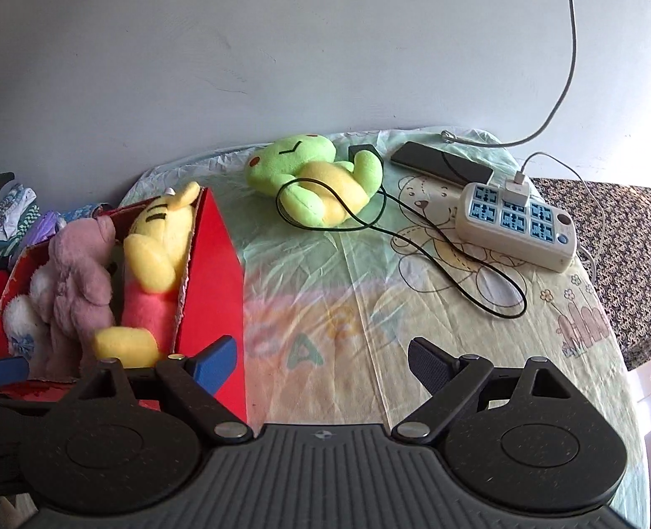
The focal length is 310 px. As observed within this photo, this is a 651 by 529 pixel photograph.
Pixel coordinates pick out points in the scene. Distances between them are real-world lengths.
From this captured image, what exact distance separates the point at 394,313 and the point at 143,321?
23.3 cm

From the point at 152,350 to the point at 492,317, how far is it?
30.7 centimetres

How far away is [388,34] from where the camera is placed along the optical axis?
0.423 m

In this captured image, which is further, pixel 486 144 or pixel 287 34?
pixel 486 144

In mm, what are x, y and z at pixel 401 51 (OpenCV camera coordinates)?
(135, -377, 446)

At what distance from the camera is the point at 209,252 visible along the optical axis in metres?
0.257

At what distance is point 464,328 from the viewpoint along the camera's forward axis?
0.949 ft

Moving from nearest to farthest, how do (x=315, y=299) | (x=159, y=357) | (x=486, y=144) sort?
(x=159, y=357) < (x=315, y=299) < (x=486, y=144)

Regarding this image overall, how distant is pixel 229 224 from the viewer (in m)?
0.432

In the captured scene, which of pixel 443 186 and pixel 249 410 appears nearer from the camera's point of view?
pixel 249 410

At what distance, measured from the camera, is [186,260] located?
0.211 metres

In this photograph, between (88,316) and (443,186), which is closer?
(88,316)

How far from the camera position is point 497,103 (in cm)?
50.5

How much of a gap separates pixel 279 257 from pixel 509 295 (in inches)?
10.82

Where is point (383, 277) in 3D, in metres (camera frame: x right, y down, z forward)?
(0.064, 0.015, 0.343)

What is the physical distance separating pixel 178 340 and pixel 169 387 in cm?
10.9

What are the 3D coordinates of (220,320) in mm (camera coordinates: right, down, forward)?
(-90, 48, 253)

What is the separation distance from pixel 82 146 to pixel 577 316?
965 millimetres

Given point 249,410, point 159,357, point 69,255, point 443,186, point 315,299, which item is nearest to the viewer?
point 159,357

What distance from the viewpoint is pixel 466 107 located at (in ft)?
1.703

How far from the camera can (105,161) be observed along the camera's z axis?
573 millimetres

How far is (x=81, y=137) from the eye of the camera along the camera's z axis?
1.692ft

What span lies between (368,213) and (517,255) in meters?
0.200
